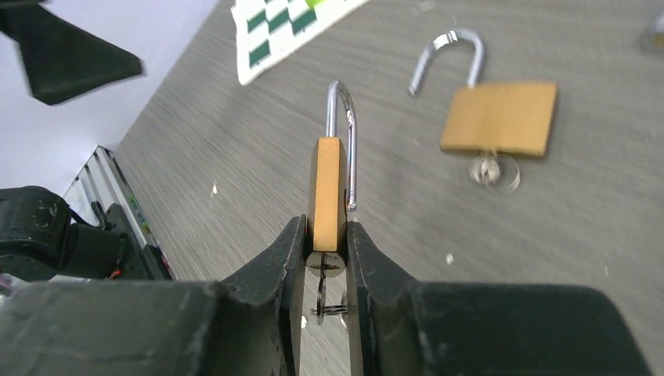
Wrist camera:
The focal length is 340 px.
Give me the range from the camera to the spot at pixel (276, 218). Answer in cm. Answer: Approximately 32.3 cm.
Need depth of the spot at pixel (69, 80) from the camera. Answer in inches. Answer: I'd estimate 9.4 in.
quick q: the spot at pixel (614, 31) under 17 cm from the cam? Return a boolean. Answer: false
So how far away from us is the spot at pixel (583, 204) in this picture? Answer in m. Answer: It's about 0.195 m away.
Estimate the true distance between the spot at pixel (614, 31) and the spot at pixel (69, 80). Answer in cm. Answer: 37.4 cm or so.
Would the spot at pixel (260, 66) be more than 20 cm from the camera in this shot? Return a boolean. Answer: true
